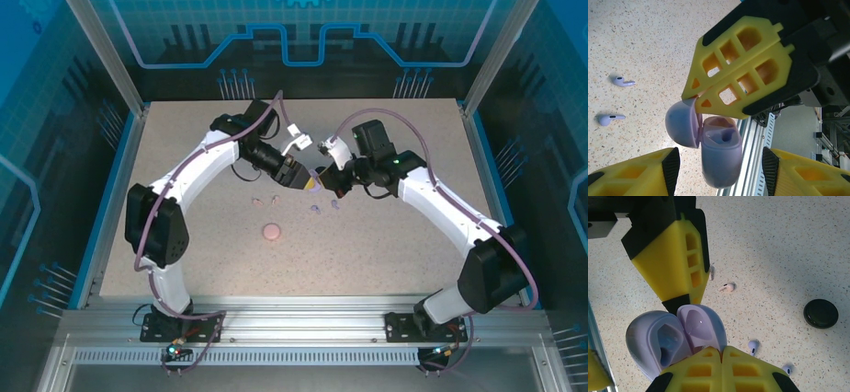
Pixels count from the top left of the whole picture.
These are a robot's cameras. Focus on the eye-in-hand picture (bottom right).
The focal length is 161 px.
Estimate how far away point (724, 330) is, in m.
0.088
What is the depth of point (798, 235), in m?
0.331
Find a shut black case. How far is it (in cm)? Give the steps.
Location: (821, 313)
Opposite edges: (820, 299), (820, 328)
Size in the image = 328 - 299 = 29 px
True size ≈ 4.8 cm
Depth = focal length × true size / size in the image = 161 × 4.8 / 29 = 26.6 cm
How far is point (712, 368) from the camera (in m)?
0.068
